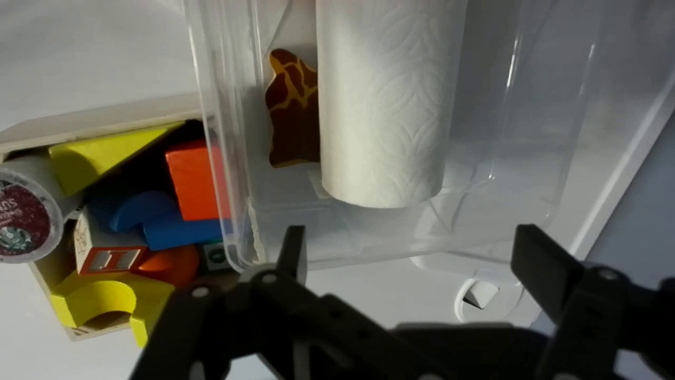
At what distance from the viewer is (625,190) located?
15.78 inches

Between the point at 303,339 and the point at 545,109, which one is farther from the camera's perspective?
the point at 545,109

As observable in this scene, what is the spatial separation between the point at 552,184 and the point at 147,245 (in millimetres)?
351

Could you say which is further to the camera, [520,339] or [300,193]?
[300,193]

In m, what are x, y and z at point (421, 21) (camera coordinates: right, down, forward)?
(0.040, -0.083, 0.187)

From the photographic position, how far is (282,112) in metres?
0.267

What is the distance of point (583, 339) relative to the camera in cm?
8.5

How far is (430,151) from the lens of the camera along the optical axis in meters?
0.220

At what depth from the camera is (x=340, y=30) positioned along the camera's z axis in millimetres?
196

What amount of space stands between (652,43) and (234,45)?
351mm

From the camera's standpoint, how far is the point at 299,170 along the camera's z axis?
28.6cm

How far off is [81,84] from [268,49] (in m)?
0.119

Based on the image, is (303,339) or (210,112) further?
(210,112)

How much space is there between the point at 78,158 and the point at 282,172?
127mm

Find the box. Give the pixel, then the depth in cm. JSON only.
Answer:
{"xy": [478, 131], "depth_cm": 32.8}

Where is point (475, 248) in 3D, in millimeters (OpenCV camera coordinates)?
(131, 55, 374)

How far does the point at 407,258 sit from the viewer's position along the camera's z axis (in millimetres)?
367

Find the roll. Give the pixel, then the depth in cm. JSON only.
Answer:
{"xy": [388, 105], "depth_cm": 20.4}

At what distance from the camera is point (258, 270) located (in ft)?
0.405
